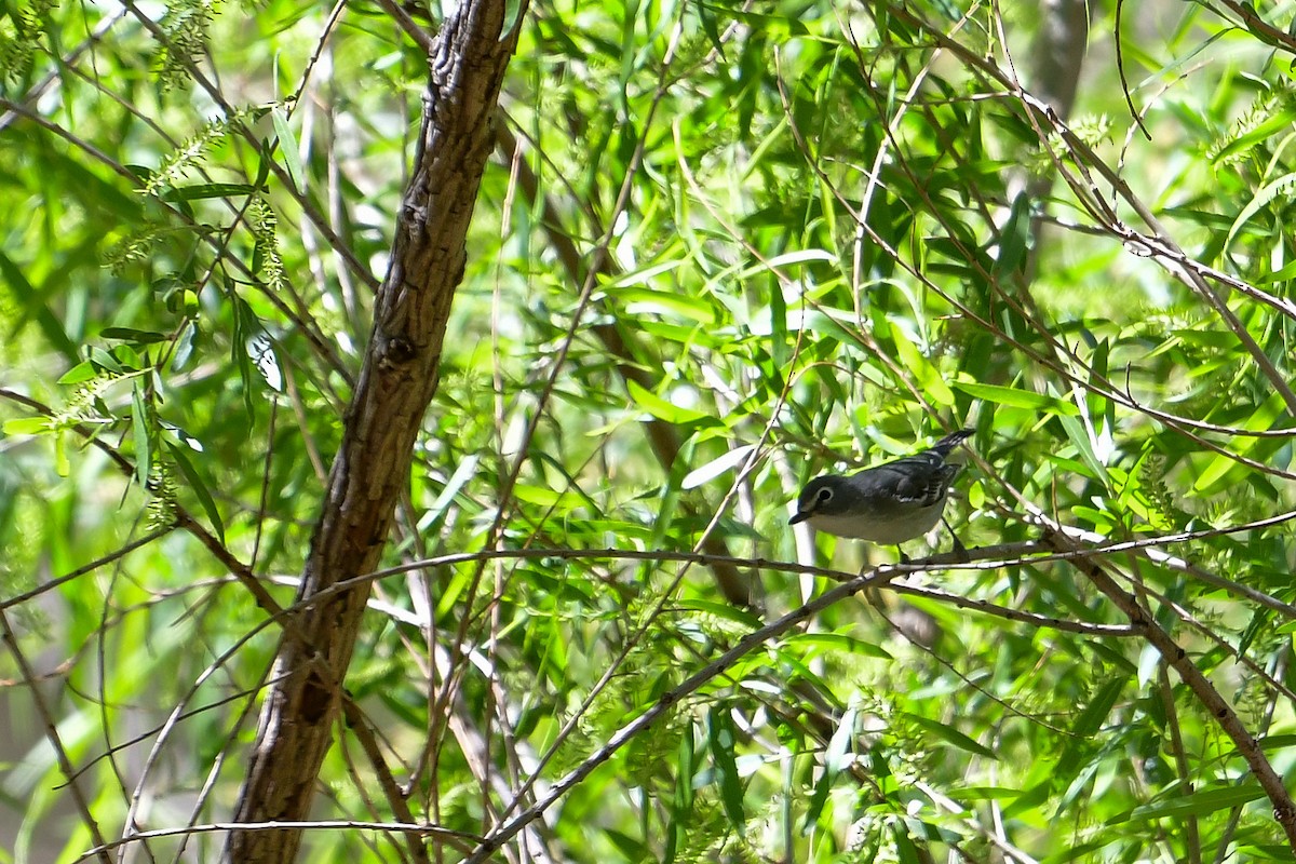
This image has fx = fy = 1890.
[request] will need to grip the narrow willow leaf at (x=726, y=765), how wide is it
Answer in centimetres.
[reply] 1.2 cm.
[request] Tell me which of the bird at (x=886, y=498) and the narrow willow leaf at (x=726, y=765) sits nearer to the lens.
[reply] The narrow willow leaf.
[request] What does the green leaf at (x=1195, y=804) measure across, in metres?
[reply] 0.011 m.
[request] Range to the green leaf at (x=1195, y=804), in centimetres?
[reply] 95.4 cm.
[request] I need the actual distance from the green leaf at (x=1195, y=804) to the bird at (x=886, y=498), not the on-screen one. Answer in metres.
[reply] 0.318 m.
